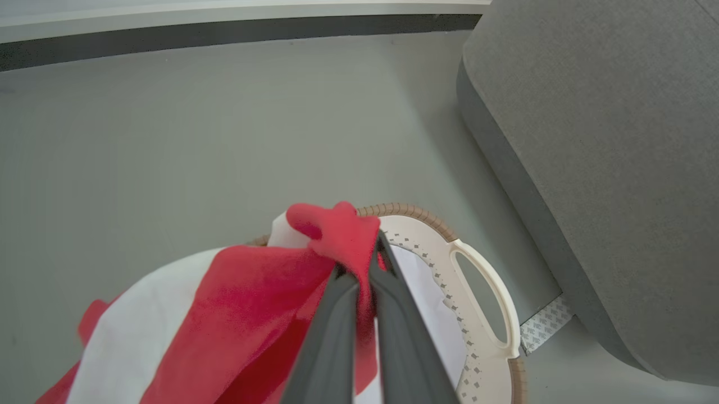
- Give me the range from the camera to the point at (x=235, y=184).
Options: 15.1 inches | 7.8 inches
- 15.1 inches
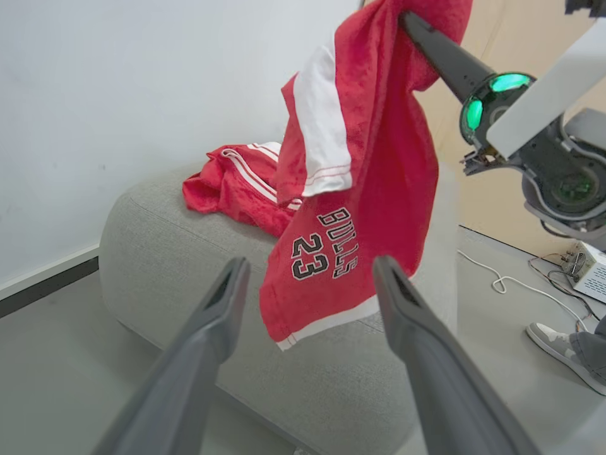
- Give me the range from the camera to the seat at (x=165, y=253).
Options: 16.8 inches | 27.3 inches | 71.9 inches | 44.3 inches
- 16.8 inches
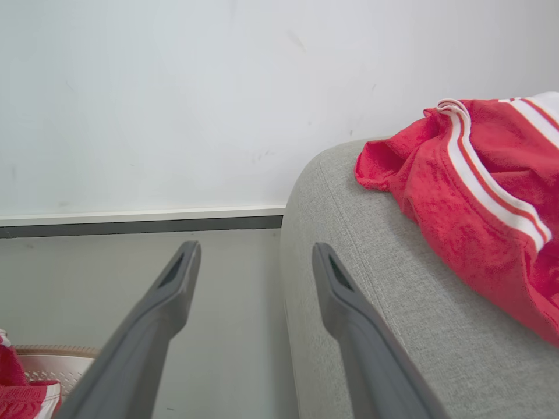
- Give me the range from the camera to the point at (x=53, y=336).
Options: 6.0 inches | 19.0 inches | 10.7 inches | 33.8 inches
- 19.0 inches
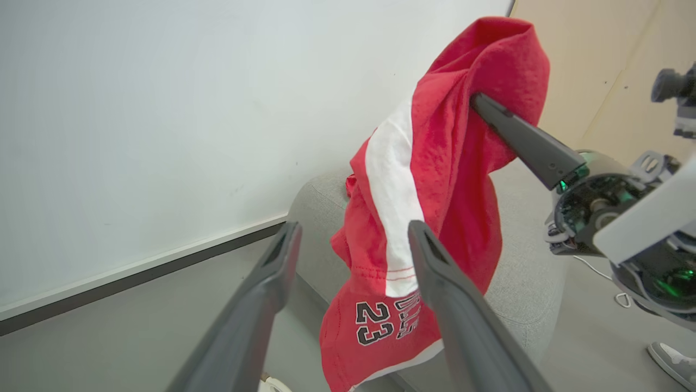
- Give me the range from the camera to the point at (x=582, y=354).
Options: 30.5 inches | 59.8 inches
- 30.5 inches
